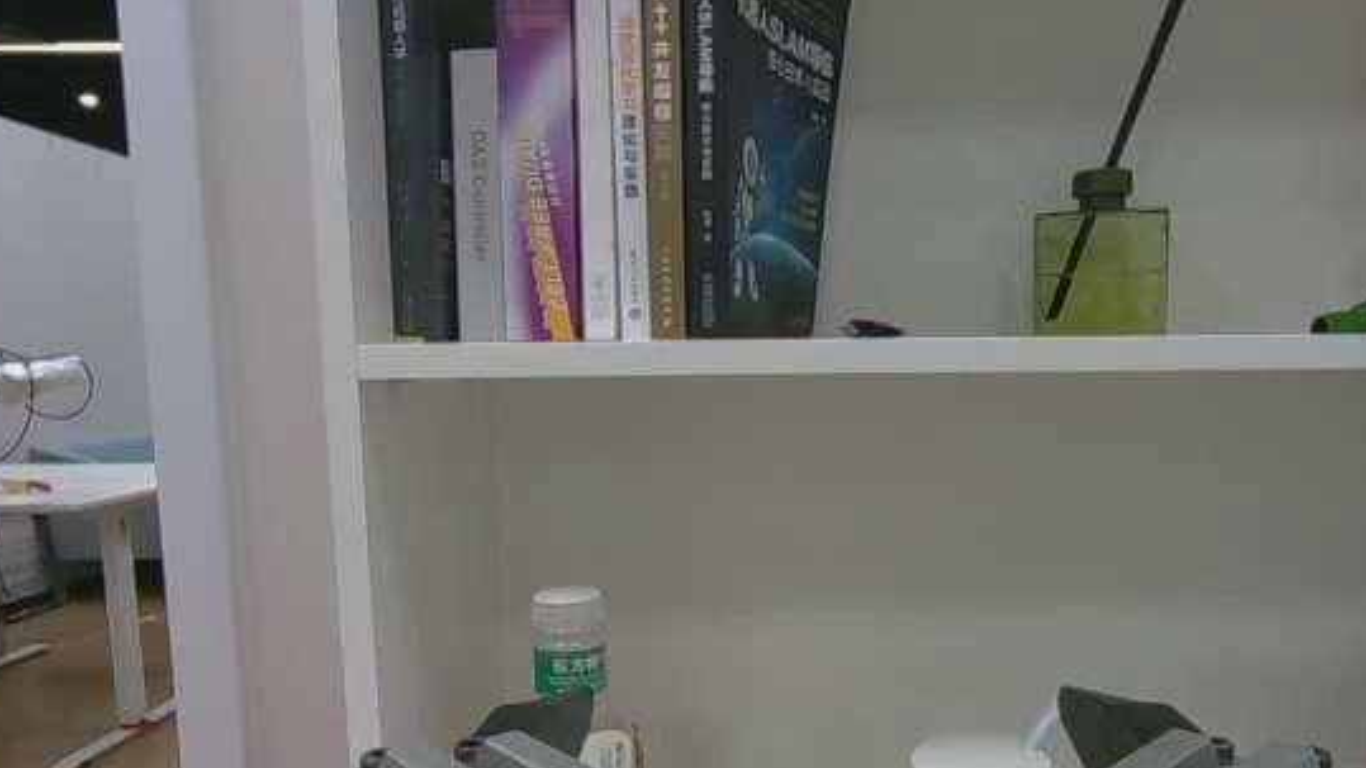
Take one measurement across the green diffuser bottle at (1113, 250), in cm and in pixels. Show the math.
Physical span ≈ 8.7 cm
Opposite edges: (1035, 250), (1167, 250)
Span in pixels = 1167 − 1035 = 132 px
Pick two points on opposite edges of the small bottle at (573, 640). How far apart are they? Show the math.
Physical span ≈ 3.8 cm
Opposite edges: (536, 642), (604, 639)
Span in pixels = √((604 − 536)² + (642 − 639)²) = 68 px
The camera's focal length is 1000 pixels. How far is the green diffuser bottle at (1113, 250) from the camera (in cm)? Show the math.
Depth = focal length × physical span / span in pixels = 1000 × 8.7 / 132 = 65.9 cm
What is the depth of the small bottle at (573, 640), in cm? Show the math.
Depth = focal length × physical span / span in pixels = 1000 × 3.8 / 68 = 55.9 cm
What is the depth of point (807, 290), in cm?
71.3
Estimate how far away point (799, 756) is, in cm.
79.5
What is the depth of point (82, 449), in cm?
411.2
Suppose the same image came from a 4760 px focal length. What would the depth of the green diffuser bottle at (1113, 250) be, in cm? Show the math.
Depth = focal length × physical span / span in pixels = 4760 × 8.7 / 132 = 313.7 cm
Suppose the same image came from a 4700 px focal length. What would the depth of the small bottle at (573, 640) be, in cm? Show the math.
Depth = focal length × physical span / span in pixels = 4700 × 3.8 / 68 = 262.6 cm
